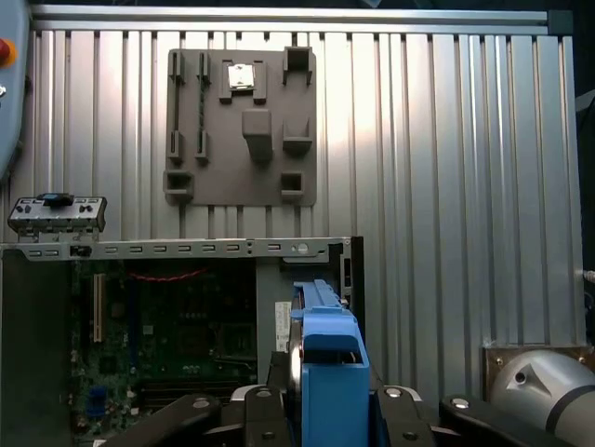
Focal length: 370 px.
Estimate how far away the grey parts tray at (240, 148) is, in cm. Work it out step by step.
Physical size ≈ 21.4 cm
Endpoints: (240, 50), (240, 204)
Size in the image = 204 − 50 = 154 px
Distance from the camera = focal length × physical size / size in the image = 370 × 21.4 / 154 = 51.4 cm
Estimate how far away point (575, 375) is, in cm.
45.6
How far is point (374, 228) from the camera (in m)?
0.52
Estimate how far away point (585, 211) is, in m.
1.37
